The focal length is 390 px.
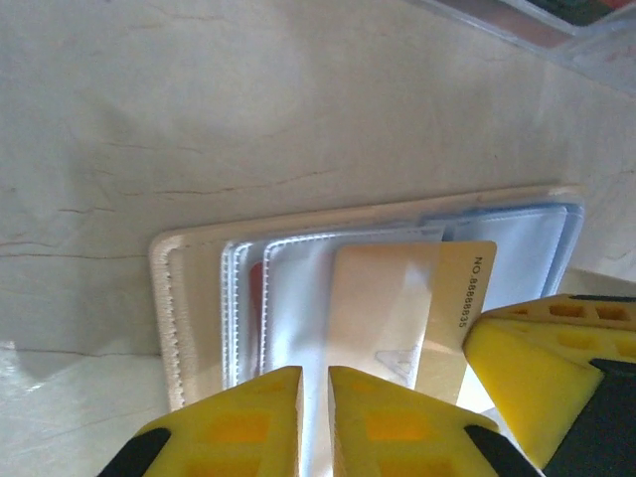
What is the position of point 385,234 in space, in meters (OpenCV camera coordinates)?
(0.021, -0.002, 0.114)

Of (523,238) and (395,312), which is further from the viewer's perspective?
(523,238)

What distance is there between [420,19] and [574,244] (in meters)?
0.135

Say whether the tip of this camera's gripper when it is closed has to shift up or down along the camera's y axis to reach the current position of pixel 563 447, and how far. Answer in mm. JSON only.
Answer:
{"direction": "down", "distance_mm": 19}

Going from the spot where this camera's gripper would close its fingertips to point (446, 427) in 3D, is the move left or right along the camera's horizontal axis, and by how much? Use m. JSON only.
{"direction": "right", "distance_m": 0.021}

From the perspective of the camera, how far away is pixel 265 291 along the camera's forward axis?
10.3 centimetres

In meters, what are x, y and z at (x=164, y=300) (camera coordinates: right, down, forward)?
(-0.035, 0.014, 0.092)

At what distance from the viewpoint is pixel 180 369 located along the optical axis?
10.1 centimetres

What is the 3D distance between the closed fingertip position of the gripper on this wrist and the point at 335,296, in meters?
0.028

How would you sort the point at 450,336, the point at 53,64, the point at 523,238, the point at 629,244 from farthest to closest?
1. the point at 629,244
2. the point at 523,238
3. the point at 450,336
4. the point at 53,64

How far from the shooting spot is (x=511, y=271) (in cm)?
15.4

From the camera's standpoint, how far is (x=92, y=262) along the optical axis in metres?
0.081

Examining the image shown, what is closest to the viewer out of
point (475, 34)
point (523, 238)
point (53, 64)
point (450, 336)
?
point (53, 64)

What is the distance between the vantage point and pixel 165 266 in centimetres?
8.9

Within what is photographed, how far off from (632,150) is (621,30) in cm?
8.5

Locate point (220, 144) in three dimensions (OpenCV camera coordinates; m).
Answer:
(-0.020, -0.021, 0.085)

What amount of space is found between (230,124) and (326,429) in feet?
0.345

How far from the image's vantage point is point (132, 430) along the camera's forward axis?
0.331 ft

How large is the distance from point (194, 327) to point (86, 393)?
28 mm

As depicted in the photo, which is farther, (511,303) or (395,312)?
(511,303)

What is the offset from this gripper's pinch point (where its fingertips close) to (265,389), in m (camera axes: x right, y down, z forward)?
(-0.010, -0.006, -0.015)

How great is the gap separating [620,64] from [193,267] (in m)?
0.153

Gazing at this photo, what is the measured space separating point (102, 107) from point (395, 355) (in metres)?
0.106

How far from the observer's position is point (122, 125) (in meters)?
0.074

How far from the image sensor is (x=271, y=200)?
0.096 meters

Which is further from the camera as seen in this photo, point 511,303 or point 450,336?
point 511,303

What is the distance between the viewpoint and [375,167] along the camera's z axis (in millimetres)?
107
